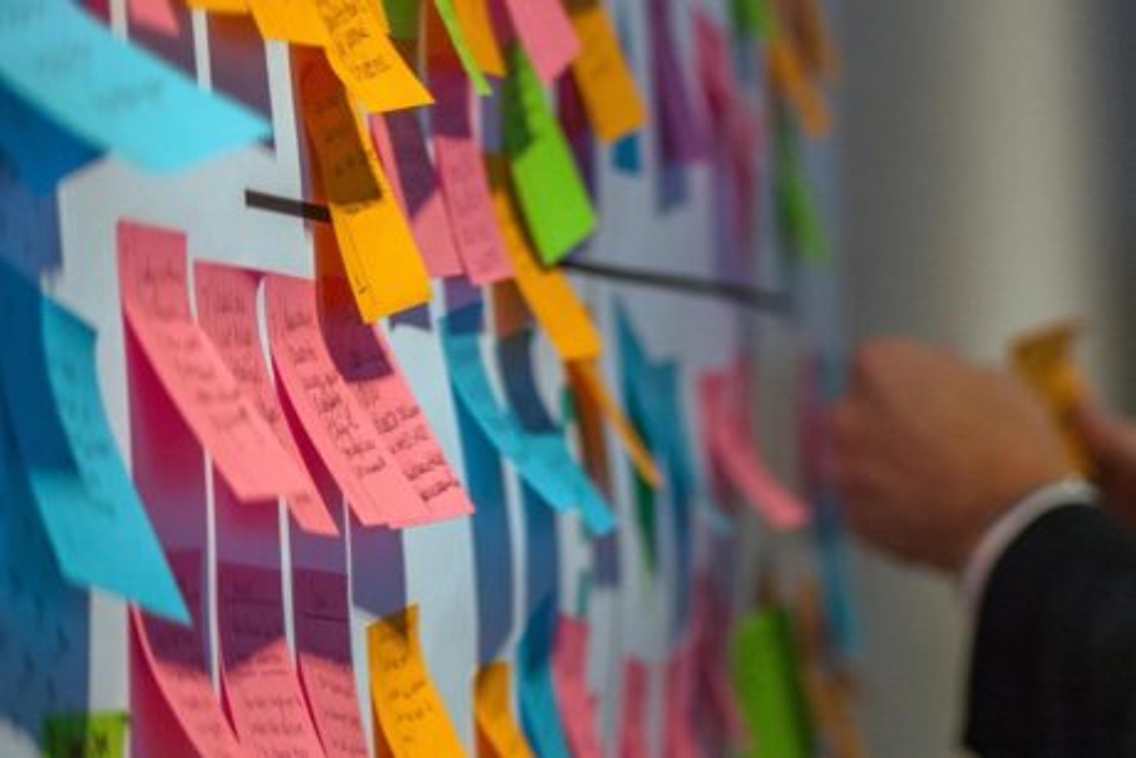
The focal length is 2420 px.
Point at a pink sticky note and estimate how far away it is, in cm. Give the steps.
Pixel: (196, 366)
Opposite edges: (119, 223), (270, 497)
Size in pixels = sqrt((270 - 119)^2 + (497 - 223)^2) = 313 px
Physical size: about 7.6 cm
Distance = focal length * physical size / size in pixels = 2420 * 7.6 / 313 = 58.8 cm
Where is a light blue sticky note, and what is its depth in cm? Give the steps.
Pixel: (519, 440)
Opposite edges: (440, 322), (603, 532)
Size in pixels = sqrt((603 - 440)^2 + (532 - 322)^2) = 266 px
Physical size: about 8.0 cm
Distance = focal length * physical size / size in pixels = 2420 * 8.0 / 266 = 72.8 cm
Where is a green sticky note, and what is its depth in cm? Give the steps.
Pixel: (544, 166)
Opposite edges: (512, 48), (566, 253)
Size in pixels = sqrt((566 - 512)^2 + (253 - 48)^2) = 212 px
Physical size: about 6.6 cm
Distance = focal length * physical size / size in pixels = 2420 * 6.6 / 212 = 75.3 cm
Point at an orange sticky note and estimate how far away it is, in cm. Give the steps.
Pixel: (361, 203)
Opposite edges: (312, 58), (398, 309)
Size in pixels = sqrt((398 - 312)^2 + (309 - 58)^2) = 265 px
Physical size: about 7.1 cm
Distance = focal length * physical size / size in pixels = 2420 * 7.1 / 265 = 64.8 cm
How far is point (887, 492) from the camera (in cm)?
104.9
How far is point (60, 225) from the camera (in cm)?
56.8
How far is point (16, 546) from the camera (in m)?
0.561
